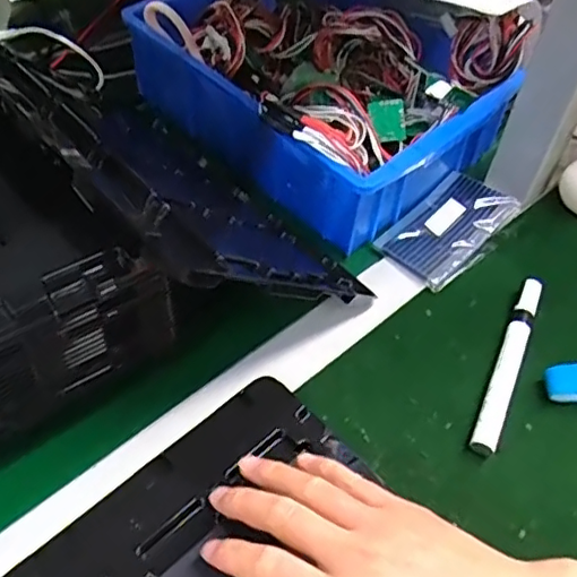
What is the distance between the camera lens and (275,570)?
31.2 cm

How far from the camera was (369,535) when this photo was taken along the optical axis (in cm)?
31.1

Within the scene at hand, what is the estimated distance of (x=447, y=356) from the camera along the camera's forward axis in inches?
17.72

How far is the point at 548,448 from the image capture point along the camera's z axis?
1.351ft

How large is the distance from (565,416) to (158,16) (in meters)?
0.439

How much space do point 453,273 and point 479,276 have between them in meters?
0.024

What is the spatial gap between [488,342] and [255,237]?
18.1 cm

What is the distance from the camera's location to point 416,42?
52.0 cm

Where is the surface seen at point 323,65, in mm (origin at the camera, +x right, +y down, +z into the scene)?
(30, -194, 556)

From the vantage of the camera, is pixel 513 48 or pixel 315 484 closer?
pixel 315 484

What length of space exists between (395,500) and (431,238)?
0.748ft

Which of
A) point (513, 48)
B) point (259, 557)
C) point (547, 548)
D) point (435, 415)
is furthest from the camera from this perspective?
point (513, 48)

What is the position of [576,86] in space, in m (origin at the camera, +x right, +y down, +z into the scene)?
(0.198, -0.139, 0.442)

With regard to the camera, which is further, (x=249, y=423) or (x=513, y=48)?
(x=513, y=48)

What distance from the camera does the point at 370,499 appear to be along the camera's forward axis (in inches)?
13.37

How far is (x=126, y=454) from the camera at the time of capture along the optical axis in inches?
15.32

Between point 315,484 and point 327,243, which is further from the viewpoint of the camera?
point 327,243

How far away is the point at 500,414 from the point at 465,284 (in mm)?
115

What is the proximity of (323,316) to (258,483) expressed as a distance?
14.1 centimetres

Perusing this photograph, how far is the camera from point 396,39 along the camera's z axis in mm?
515

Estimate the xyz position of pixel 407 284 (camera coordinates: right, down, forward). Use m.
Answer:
(0.088, -0.003, 0.477)

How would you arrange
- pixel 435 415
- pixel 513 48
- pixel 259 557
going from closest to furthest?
pixel 259 557
pixel 435 415
pixel 513 48

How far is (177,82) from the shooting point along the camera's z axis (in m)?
0.549
